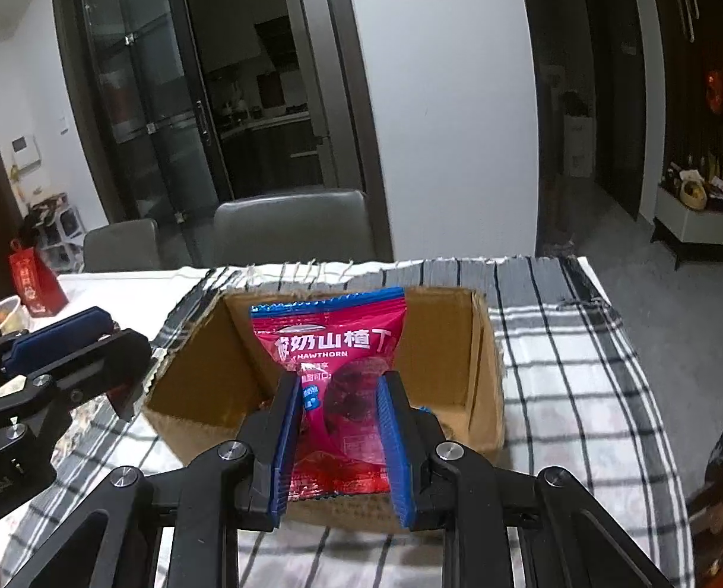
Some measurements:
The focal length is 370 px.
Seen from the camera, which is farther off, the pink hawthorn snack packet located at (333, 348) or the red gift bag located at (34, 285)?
The red gift bag

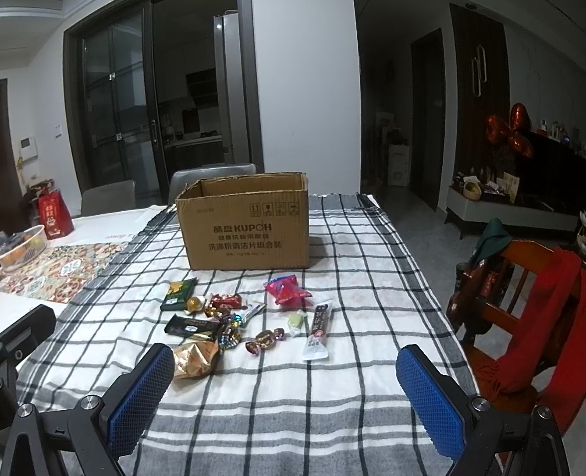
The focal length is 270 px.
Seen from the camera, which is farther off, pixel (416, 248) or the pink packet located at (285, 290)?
Pixel (416, 248)

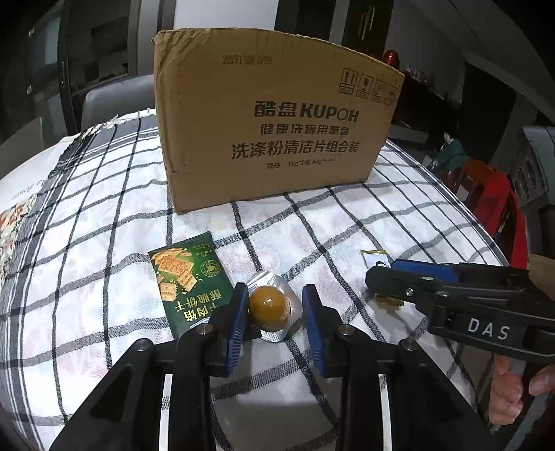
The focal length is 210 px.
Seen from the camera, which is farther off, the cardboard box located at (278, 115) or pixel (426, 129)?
Pixel (426, 129)

